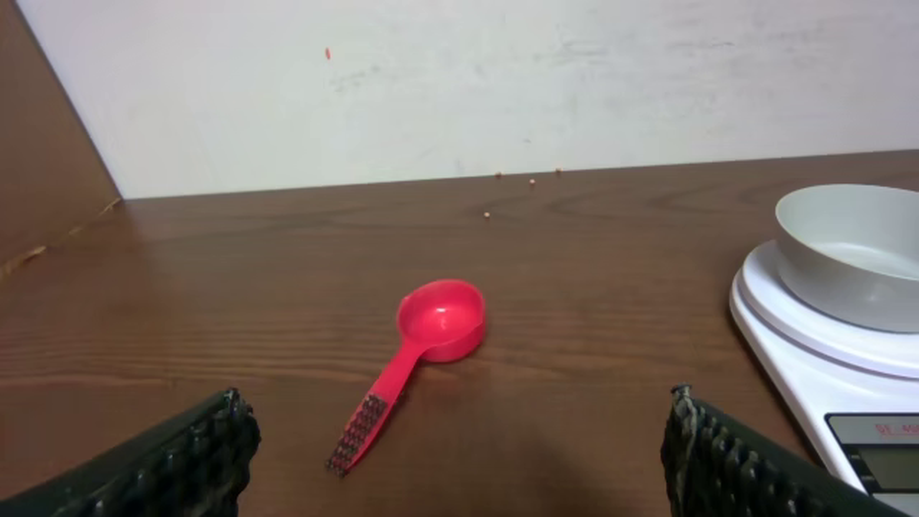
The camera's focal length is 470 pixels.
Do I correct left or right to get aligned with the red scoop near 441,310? left
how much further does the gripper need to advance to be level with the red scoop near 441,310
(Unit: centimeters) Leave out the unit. 23.5
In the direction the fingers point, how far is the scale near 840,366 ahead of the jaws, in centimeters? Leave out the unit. 14.3
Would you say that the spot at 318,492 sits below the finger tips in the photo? yes
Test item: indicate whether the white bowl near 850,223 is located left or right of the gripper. right
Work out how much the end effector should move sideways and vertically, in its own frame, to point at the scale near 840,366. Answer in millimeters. 220 right / 102 down
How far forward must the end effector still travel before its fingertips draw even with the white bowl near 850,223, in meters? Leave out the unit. 0.237
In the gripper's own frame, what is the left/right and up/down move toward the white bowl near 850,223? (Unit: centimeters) 27.6 right / 5.0 down
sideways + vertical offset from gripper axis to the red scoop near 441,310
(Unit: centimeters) 1.7 left / 12.2 down
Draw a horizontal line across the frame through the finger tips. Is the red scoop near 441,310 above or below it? above
